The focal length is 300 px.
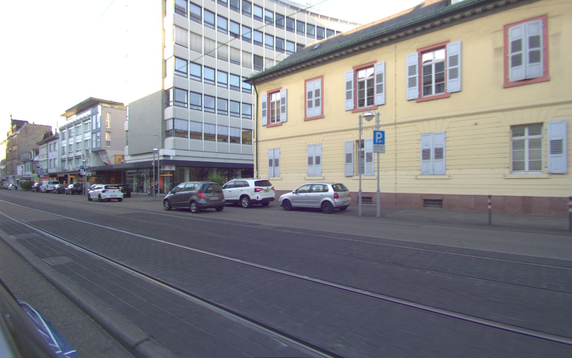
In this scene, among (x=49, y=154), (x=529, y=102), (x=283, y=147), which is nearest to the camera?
(x=529, y=102)

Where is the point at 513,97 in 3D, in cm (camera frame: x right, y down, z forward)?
(972, -327, 1247)

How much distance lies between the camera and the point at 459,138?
13760mm

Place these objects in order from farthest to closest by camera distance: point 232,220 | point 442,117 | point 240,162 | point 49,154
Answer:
1. point 49,154
2. point 240,162
3. point 442,117
4. point 232,220

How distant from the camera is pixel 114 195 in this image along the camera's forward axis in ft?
78.3

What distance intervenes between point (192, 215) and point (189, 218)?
2304 mm

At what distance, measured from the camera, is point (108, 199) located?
2365 cm

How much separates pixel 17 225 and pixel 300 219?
10060 millimetres

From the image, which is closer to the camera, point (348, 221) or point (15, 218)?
point (348, 221)

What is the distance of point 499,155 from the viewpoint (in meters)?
12.8

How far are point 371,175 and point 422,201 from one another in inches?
117

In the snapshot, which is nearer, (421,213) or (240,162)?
(421,213)

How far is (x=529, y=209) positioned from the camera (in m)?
12.1

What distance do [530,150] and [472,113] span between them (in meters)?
2.67

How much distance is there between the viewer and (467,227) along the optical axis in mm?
9832

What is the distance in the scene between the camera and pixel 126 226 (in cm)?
957

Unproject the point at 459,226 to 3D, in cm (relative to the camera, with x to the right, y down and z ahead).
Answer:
(595, 158, 994)

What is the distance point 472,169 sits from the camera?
1344 centimetres

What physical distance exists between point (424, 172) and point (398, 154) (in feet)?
5.22

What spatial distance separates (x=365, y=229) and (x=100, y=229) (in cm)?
830

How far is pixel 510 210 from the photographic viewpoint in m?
12.5

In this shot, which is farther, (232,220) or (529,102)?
(529,102)

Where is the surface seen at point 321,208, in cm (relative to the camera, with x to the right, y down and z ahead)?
(192, 144, 1421)
